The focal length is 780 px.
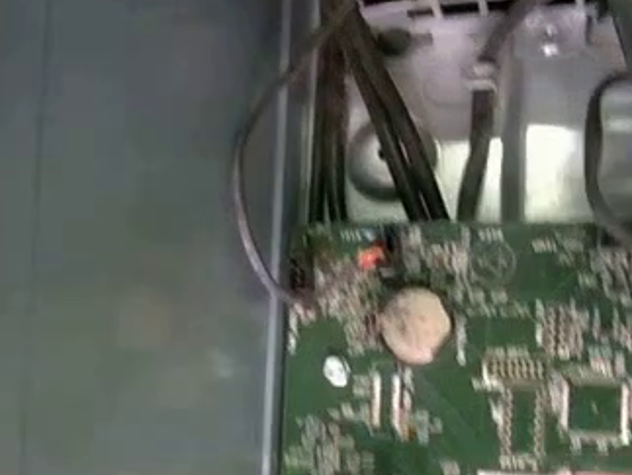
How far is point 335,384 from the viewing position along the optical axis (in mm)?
224

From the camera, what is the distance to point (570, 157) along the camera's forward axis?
228 millimetres

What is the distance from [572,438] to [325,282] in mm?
81

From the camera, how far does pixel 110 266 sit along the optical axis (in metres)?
0.139

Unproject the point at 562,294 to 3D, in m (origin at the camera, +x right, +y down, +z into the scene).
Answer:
(0.067, 0.016, 0.213)

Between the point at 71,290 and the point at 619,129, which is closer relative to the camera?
the point at 71,290

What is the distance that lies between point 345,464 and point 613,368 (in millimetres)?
78

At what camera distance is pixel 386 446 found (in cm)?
21.9

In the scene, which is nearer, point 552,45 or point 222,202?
point 222,202

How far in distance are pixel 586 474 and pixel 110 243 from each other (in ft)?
0.467

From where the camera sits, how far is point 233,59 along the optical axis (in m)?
0.196

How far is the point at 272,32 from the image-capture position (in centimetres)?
22.3

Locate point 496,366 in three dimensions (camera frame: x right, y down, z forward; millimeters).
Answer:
(50, 36, 214)

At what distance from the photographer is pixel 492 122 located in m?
0.234

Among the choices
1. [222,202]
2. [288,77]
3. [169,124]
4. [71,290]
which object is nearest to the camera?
[71,290]

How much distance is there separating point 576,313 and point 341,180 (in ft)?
0.254

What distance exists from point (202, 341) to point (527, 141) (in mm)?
114

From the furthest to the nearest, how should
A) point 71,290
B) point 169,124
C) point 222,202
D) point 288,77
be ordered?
point 288,77 > point 222,202 > point 169,124 > point 71,290

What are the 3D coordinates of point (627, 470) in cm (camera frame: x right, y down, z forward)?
(8.2, 6.2, 20.3)

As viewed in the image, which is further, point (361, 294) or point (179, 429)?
point (361, 294)

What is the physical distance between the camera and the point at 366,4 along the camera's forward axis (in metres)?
0.226

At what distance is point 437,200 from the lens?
0.766 ft
